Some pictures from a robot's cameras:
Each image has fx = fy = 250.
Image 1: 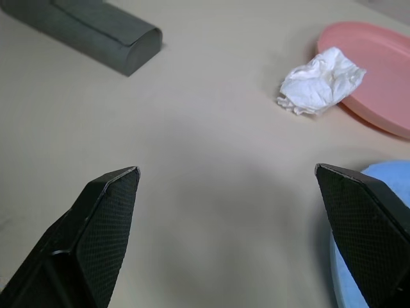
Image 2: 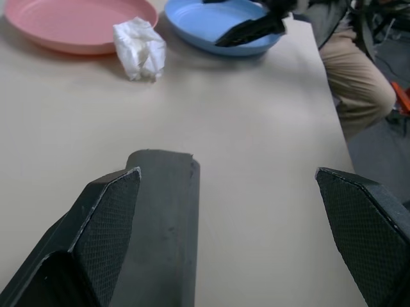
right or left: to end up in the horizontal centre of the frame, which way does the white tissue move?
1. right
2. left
1.
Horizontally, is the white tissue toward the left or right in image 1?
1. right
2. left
1.
